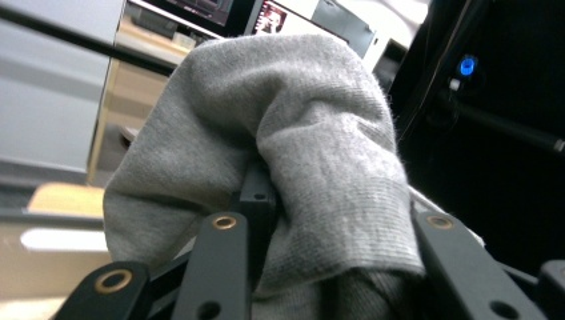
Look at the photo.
The image puts the cloth at pixel (300, 134) at a depth of 8.3 centimetres.
The distance from the camera to the point at (507, 87) is 117.7 centimetres.
The distance from the camera to the point at (392, 220) is 6.8 centimetres.
In this image, the depth of the point at (504, 140) is roughly 121.4 centimetres.
Seen from the camera, of the point at (243, 71) and the point at (65, 131) the further one is the point at (65, 131).
From the viewpoint of this photo, the point at (100, 106) is 120.7 centimetres away.
The estimated distance from the point at (392, 220) to the cloth at pixel (300, 134) is 3.4 centimetres.
